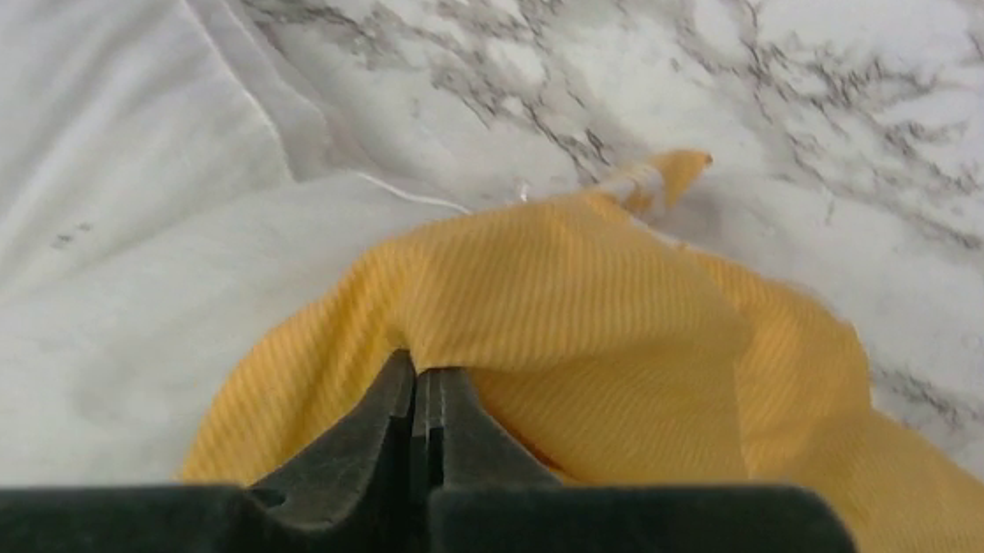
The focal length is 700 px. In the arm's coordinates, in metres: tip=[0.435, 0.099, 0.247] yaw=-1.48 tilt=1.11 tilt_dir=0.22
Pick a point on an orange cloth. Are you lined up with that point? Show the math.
Orange cloth: pixel (639, 358)
Spot straight below the gripper: (547, 400)
Gap right in the image ≈ 0.045 m
Gap up in the image ≈ 0.002 m
Image right, in the arm's axes = (cos(yaw), sin(yaw)) = (cos(-1.48), sin(-1.48)) = (0.091, -0.996)
Image up, in the arm's axes = (-sin(yaw), cos(yaw)) = (0.996, 0.091)
Move = gap right × image right + gap up × image up = 0.045 × (0.091, -0.996) + 0.002 × (0.996, 0.091) = (0.006, -0.045) m
Target = tip + move = (0.435, 0.099) + (0.006, -0.045) = (0.441, 0.054) m
Distance to move = √(0.006² + (-0.045)²) = 0.045 m
Lined up (within 0.02 m)? 0.045 ≥ 0.02, so no
